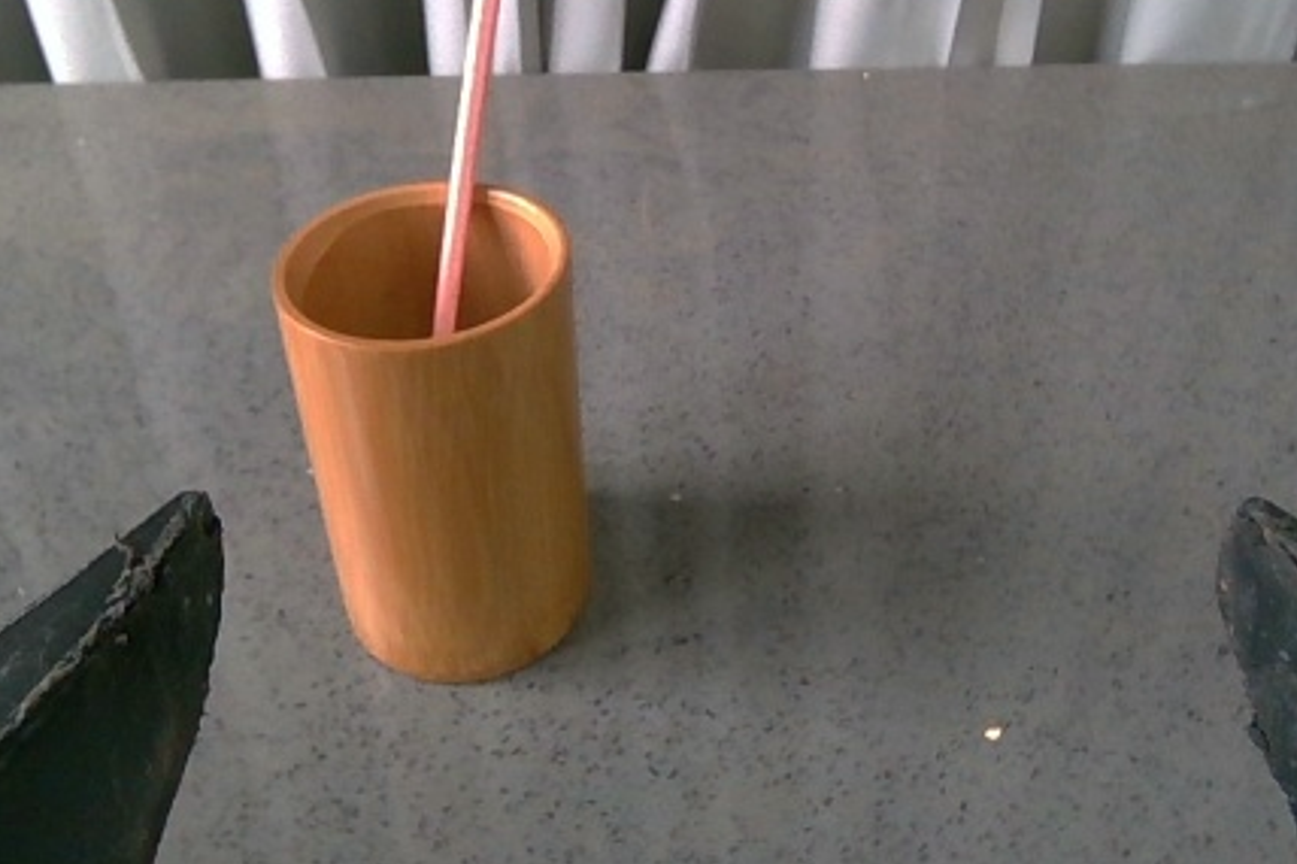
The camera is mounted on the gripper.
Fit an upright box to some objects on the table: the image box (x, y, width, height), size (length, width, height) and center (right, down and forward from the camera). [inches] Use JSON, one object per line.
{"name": "orange cup", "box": [273, 182, 318, 500], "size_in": [3.2, 3.0, 5.1], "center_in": [-2.4, 0.1, 14.3]}

